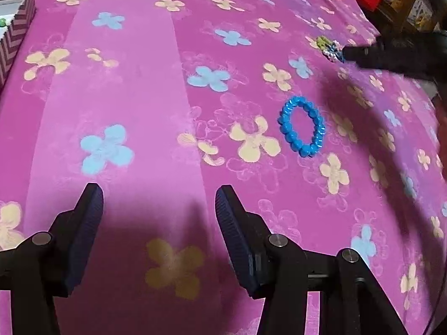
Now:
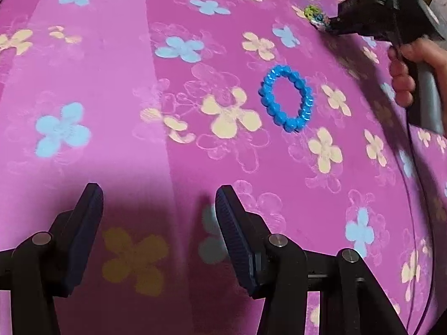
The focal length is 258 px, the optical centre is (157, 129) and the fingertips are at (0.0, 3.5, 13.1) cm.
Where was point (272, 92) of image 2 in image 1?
[289, 121]
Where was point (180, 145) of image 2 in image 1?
[212, 168]
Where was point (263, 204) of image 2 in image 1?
[282, 220]
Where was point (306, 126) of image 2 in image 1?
[318, 152]
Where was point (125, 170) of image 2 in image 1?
[165, 188]
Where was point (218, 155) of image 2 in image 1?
[245, 177]
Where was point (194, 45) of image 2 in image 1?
[221, 75]
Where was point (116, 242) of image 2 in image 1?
[157, 252]
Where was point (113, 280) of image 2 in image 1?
[156, 287]
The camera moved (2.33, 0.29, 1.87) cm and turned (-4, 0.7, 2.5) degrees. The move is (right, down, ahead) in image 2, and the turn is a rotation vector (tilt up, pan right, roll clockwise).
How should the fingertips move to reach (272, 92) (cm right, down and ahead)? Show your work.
Match in image 1: (289, 121)
Lens distortion: too large to triangulate
Estimated depth ≈ 19.9 cm
Right of the camera ≈ 9.6 cm
Down from the camera ≈ -3.1 cm
Offset = (right, down, depth) - fingertips = (9.6, -3.1, 19.9) - (0.0, 3.5, 13.1) = (9.6, -6.6, 6.8) cm
Is that point where the fingertips would close? no
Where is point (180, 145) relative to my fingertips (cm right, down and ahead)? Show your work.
Match in image 1: (212, 168)
Lens distortion: small
Corrected for the turn = (212, 168) rotated by (4, -0.7, -2.5) degrees = (210, 147)
Shift in x = 210 - 180 = 30 px
Pixels from centre = 210 - 157 = 53 px
Depth = (focal length * move right - pixels from centre * move ahead) / shift = (258 * 2.33 - 53 * 1.87) / 30 = (601.14 - 99.11) / 30 = 502.03 / 30 = 16.7 cm
Right of the camera = (x - centre x) * depth / focal length = (180 - 157) * 16.7 / 258 = 1.5 cm
Down from the camera = (y - centre y) * depth / focal length = (145 - 129) * 16.7 / 258 = 1.0 cm
Offset = (right, down, depth) - fingertips = (1.5, 1.0, 16.7) - (0.0, 3.5, 13.1) = (1.5, -2.5, 3.6) cm
Is that point where the fingertips would close? no
